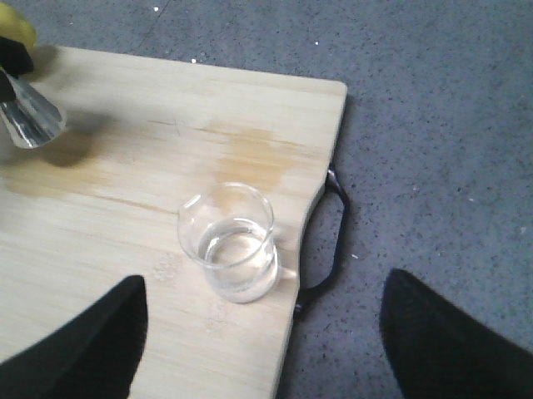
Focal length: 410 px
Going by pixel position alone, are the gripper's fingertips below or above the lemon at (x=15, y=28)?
below

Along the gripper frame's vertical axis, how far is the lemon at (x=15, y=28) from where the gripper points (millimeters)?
up: 77 millimeters

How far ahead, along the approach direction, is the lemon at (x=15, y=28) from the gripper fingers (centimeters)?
27.9 centimeters

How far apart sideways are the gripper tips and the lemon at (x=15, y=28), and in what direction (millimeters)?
left: 212 millimeters

